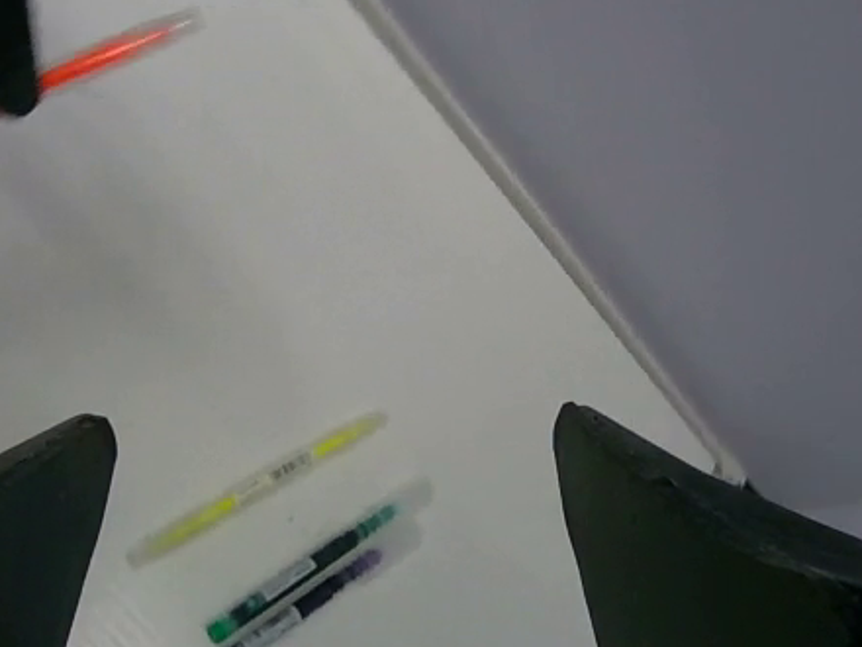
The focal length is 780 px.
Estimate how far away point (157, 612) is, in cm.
33.8
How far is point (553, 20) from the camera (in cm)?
45.8
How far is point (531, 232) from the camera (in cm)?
52.3
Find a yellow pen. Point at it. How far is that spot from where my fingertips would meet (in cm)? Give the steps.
Where the fingertips would meet: pixel (333, 427), depth ≈ 14.9 cm
Yellow pen: pixel (349, 434), depth ≈ 41.0 cm
Ahead = object depth - fingertip depth = 41.0 - 14.9 = 26.1 cm
Right of the fingertips ≈ -0.1 cm
Down from the fingertips ≈ 3.7 cm
Distance = sqrt(ahead^2 + right^2 + down^2) = sqrt(26.1^2 + (-0.1)^2 + 3.7^2) = 26.4 cm
